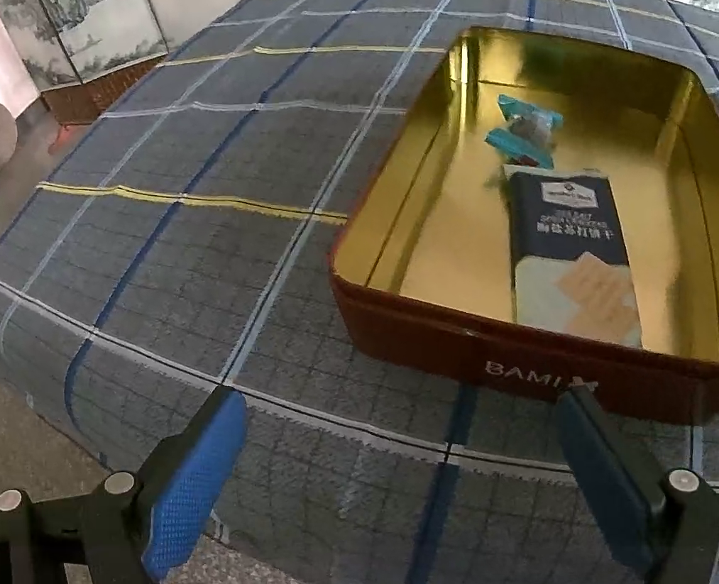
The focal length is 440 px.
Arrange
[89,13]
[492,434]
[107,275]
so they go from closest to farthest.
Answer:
[492,434], [107,275], [89,13]

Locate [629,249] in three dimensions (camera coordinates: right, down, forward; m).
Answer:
(0.139, -0.021, 0.194)

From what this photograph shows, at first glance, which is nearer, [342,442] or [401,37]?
[342,442]

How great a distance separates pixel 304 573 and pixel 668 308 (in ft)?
0.684

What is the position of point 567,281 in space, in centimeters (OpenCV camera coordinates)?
(8.8, -0.4, 17.1)

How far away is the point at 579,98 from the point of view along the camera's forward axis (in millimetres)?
268

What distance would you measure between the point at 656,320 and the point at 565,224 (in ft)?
0.212

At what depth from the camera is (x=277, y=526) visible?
16.4cm

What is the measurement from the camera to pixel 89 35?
4.138 feet

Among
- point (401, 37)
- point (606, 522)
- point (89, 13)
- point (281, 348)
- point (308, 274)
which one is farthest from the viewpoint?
point (89, 13)

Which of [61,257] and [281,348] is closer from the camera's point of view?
[281,348]

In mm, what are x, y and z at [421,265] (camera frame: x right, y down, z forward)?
(30, -13, 209)

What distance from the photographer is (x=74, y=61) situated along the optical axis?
1.366m

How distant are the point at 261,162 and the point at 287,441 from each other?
191 mm

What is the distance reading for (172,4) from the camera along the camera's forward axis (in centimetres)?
114.6

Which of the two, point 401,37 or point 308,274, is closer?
point 308,274

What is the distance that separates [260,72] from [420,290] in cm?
30.0

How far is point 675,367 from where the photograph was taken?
114 millimetres

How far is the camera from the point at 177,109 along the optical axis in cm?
36.3

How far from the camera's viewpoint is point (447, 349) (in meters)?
0.158

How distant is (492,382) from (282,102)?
0.908ft

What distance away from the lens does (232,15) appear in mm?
523

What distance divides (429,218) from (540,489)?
144mm
